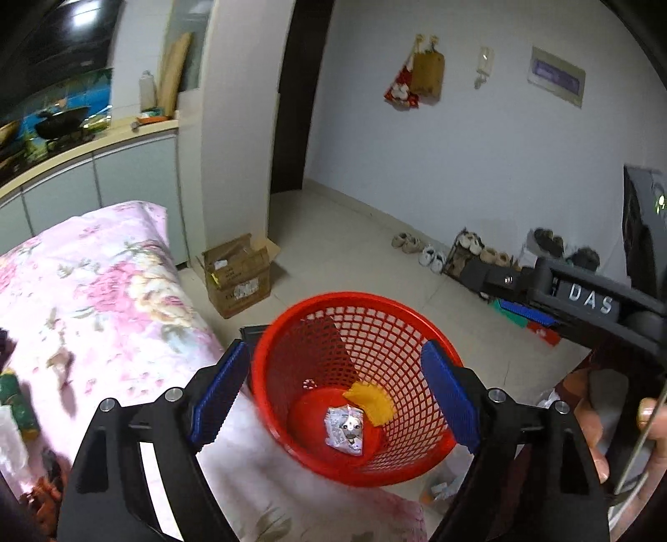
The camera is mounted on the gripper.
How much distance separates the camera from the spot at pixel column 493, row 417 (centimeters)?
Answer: 5.9 cm
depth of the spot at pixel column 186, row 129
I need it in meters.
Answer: 0.735 m
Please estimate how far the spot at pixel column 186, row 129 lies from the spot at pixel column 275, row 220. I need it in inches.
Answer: 41.6 in
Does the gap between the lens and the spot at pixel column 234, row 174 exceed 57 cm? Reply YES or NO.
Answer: YES
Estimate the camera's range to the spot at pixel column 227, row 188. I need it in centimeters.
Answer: 88.9 cm
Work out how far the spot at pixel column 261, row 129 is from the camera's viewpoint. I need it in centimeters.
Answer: 83.5 cm
